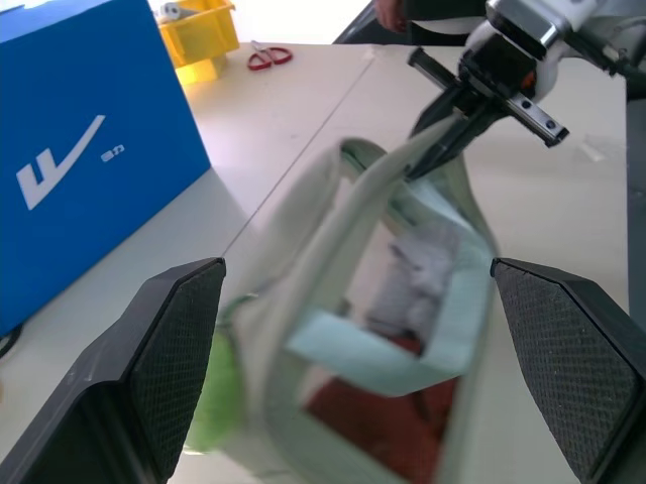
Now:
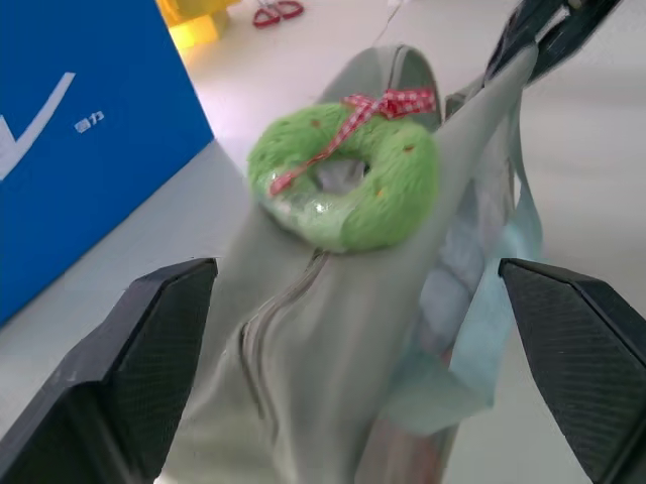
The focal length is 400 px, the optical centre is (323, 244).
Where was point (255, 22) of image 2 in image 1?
[250, 65]
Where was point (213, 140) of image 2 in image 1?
[210, 168]
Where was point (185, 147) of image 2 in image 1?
[187, 174]
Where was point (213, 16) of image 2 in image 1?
[213, 60]
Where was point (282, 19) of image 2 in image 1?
[273, 64]
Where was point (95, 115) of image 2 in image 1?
[117, 148]
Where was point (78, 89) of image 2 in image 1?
[106, 127]
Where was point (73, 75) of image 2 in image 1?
[103, 117]
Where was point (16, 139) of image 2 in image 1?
[57, 165]
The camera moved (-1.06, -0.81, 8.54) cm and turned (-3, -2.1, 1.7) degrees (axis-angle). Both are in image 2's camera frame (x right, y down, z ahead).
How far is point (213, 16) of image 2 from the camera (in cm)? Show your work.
Match in image 1: (213, 60)
Lens distortion: small
Without the rotation = (213, 60) rotated by (3, 2.1, -1.7) degrees = (220, 39)
Disparity in y = 39 - 16 = 23 px
Pixels from centre = 39 - 244 = -205 px
Depth = (focal length * move down - pixels from centre * move ahead) / disparity = (400 * (-0.81) - (-205) * 8.54) / 23 = (-324 - (-1750.7)) / 23 = 1426.7 / 23 = 62.0 cm
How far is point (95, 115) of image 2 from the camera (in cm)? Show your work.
Match in image 1: (117, 148)
Lens distortion: small
Without the rotation = (117, 148) rotated by (3, 2.1, -1.7) degrees = (130, 133)
Disparity in x = 130 - 95 = 35 px
Pixels from centre = 130 - 323 = -193 px
Depth = (focal length * move right - pixels from centre * move ahead) / disparity = (400 * (-1.06) - (-193) * 8.54) / 35 = (-424 - (-1648.22)) / 35 = 1224.22 / 35 = 35.0 cm
